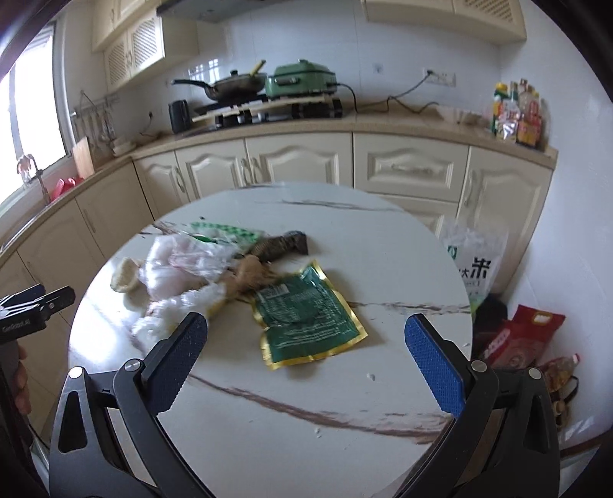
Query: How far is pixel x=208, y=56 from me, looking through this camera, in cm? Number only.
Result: 111.4
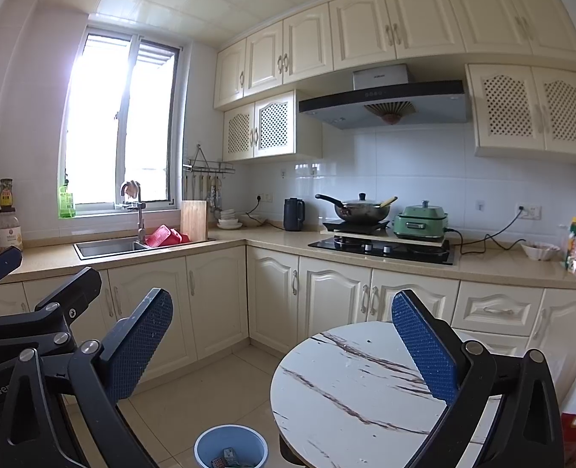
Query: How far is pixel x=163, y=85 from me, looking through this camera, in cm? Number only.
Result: 176.8
